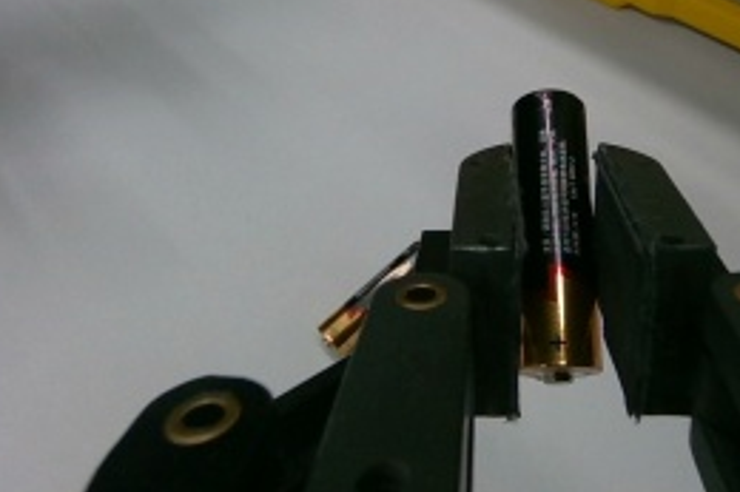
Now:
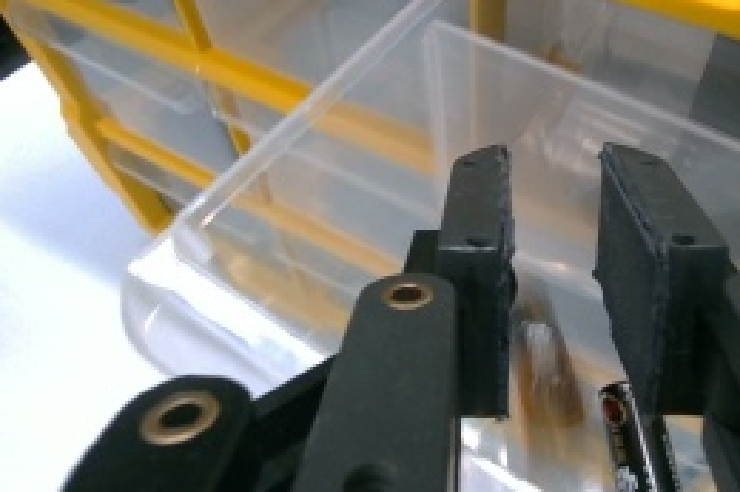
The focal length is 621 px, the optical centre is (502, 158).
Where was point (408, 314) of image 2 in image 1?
on the gripper
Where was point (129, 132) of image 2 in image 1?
out of view
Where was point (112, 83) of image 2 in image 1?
out of view
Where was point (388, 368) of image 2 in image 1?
on the gripper
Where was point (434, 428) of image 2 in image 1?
on the gripper
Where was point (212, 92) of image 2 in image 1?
out of view
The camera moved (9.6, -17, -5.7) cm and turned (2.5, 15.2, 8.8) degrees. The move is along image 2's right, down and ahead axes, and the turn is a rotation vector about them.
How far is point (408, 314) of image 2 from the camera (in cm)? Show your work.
Match in image 1: it moves with the camera, so can't triangulate
Depth by eye ≈ 6.6 cm
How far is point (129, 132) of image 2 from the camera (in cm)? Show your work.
Match in image 1: out of view, so can't triangulate
Depth by eye ≈ 33.5 cm
